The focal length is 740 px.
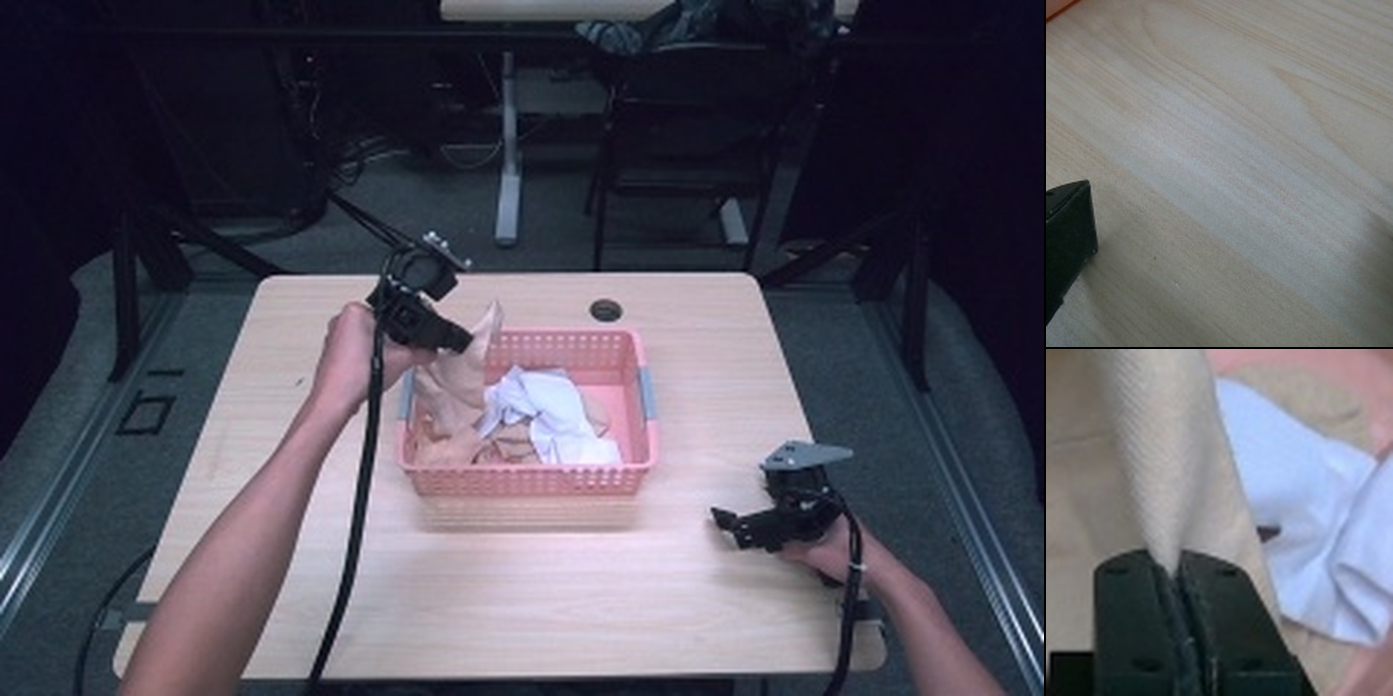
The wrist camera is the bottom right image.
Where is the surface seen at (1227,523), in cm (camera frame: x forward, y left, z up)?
(16.0, -0.1, -0.1)

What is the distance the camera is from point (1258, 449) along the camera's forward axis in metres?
0.30

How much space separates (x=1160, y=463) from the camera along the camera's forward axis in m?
0.12

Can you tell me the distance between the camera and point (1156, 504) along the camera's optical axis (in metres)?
0.12

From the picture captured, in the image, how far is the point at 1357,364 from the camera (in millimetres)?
346

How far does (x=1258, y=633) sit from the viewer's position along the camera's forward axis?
3.53 inches

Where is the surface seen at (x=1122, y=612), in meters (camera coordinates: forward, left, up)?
(0.092, 0.012, -0.011)

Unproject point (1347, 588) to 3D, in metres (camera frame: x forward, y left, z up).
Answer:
(0.286, -0.046, -0.025)

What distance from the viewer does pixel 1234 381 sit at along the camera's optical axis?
0.31 metres

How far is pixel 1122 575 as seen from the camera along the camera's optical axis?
10.5 cm

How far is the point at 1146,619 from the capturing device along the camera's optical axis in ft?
0.30

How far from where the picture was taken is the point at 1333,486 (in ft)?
0.97
